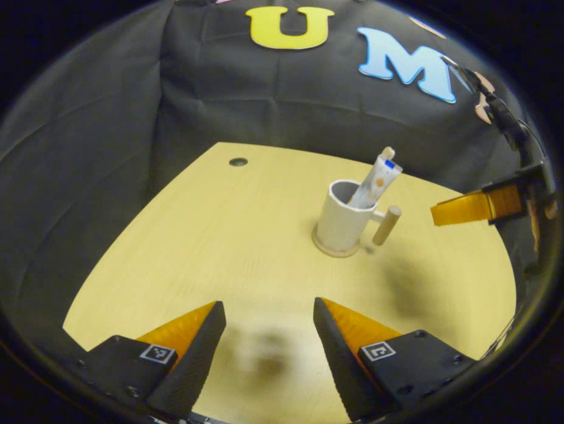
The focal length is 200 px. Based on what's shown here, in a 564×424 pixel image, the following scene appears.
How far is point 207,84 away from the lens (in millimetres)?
639

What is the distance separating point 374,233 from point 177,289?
1.339 ft

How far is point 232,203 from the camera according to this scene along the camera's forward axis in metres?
0.428

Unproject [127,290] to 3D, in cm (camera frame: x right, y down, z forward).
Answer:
(-26.4, 15.3, 23.0)

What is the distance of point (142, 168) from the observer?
745 millimetres

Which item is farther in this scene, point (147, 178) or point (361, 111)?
point (147, 178)

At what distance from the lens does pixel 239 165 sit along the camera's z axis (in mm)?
566

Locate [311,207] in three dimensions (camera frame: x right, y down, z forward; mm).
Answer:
(67, -12, 443)

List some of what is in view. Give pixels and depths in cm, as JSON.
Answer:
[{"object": "white cup", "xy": [342, 217], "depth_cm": 30.3}, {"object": "wooden handle", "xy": [386, 225], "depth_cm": 31.9}, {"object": "wooden desktop", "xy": [219, 251], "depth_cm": 32.7}, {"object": "round coaster", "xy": [331, 252], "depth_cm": 34.4}, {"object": "toothpaste tube", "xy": [377, 181], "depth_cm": 26.7}]

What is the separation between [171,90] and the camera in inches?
26.32

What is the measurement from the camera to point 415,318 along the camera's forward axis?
0.243m

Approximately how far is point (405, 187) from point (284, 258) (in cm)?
53.4

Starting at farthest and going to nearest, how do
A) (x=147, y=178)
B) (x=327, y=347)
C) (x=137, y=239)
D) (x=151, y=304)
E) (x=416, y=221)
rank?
(x=147, y=178) > (x=416, y=221) > (x=137, y=239) > (x=151, y=304) > (x=327, y=347)

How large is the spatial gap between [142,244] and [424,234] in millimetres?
659

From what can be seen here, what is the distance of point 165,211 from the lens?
1.268 ft

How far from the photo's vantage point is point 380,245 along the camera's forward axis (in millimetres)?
371

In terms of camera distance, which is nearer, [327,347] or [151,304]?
[327,347]

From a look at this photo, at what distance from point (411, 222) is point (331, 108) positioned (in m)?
0.531
